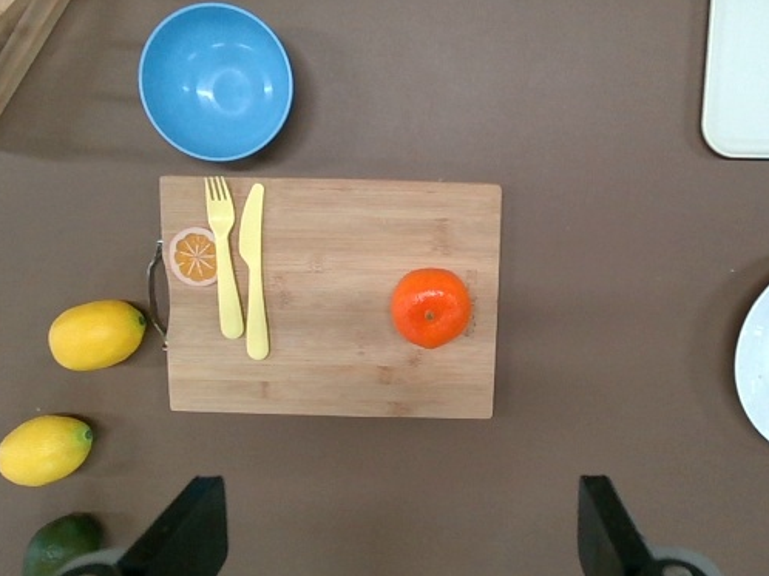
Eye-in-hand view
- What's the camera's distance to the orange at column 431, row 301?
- 53.3 centimetres
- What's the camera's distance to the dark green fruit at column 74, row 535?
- 58.8 centimetres
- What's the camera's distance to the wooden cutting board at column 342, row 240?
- 58.0 centimetres
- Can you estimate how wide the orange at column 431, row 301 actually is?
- 7.3 centimetres
